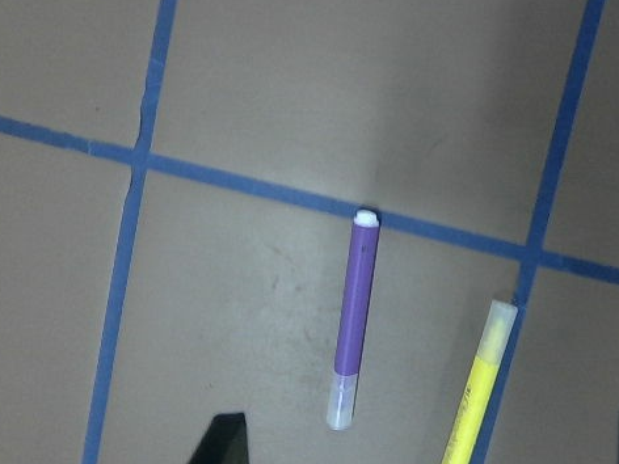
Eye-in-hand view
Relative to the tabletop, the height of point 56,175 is 0.0 cm.
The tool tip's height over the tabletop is 20.8 cm.
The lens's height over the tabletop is 35.9 cm.
